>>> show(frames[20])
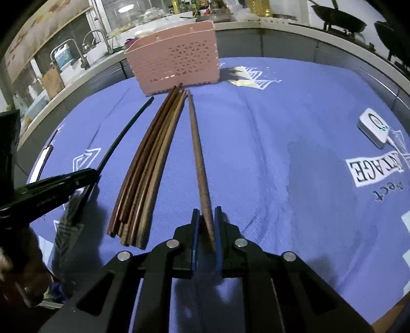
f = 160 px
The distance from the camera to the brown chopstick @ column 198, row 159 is 159 millimetres.
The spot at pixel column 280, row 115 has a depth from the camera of 178 millimetres.
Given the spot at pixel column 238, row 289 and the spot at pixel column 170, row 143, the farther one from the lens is the spot at pixel column 170, row 143.
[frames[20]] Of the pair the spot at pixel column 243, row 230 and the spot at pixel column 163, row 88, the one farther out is the spot at pixel column 163, row 88.
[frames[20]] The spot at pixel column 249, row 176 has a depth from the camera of 141 millimetres.
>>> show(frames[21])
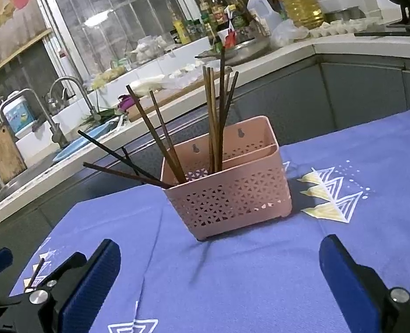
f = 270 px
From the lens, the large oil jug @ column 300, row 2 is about 959 millimetres away.
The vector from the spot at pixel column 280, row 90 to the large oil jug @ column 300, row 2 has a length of 479 millimetres.
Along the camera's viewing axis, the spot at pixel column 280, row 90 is 890 millimetres out.
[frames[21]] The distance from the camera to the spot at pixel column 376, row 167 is 366 millimetres.
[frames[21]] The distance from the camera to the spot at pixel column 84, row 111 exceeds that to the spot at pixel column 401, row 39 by 719 millimetres.
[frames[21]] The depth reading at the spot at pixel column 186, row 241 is 413 millimetres.
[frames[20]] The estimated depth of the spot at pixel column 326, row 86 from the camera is 214 millimetres.
